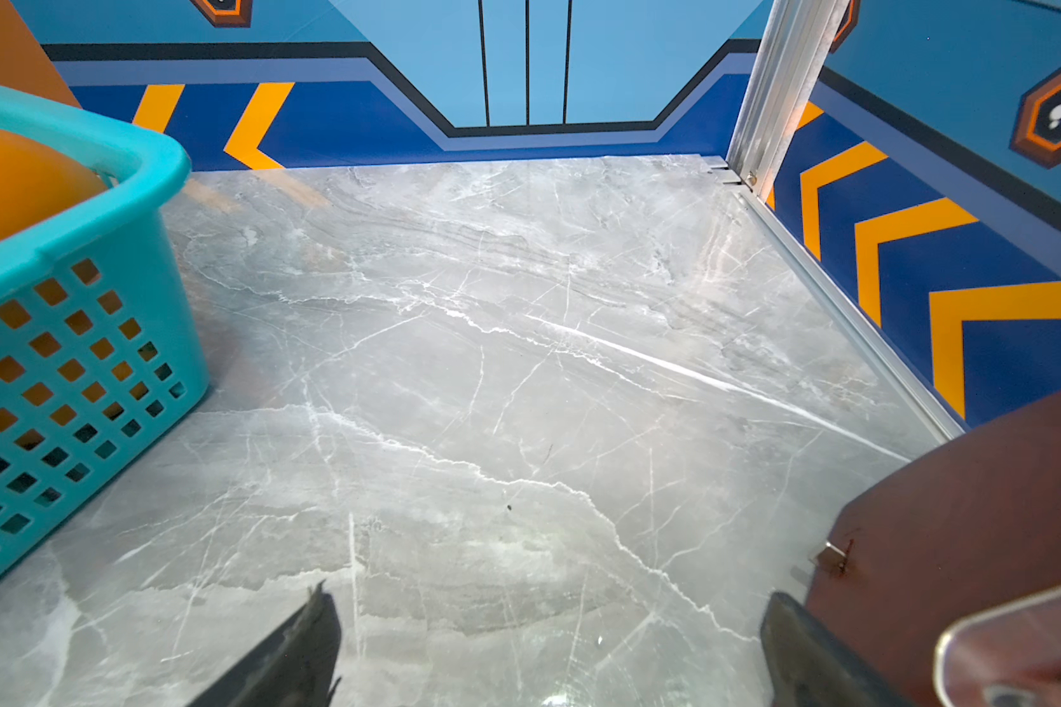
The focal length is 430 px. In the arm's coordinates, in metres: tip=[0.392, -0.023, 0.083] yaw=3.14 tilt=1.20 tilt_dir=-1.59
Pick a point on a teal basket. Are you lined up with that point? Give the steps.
Teal basket: at (78, 356)
Going straight down, the gripper lands at: (546, 679)
Gap right in the image: about -0.164 m
Gap up in the image: about 0.076 m
Image right, in the arm's axes = (cos(yaw), sin(yaw)) = (cos(3.14), sin(3.14)) = (-1.000, 0.002)
Image up, in the arm's axes = (-sin(yaw), cos(yaw)) = (-0.002, -1.000)
Move = gap right * image right + gap up * image up = -0.164 * (-1.000, 0.002) + 0.076 * (-0.002, -1.000) = (0.164, -0.076) m
Target = tip + move = (0.392, -0.023) + (0.164, -0.076) = (0.556, -0.099) m
Distance to move = sqrt(0.164^2 + (-0.076)^2) = 0.181 m
Lined up (within 0.02 m)? 0.181 >= 0.02, so no
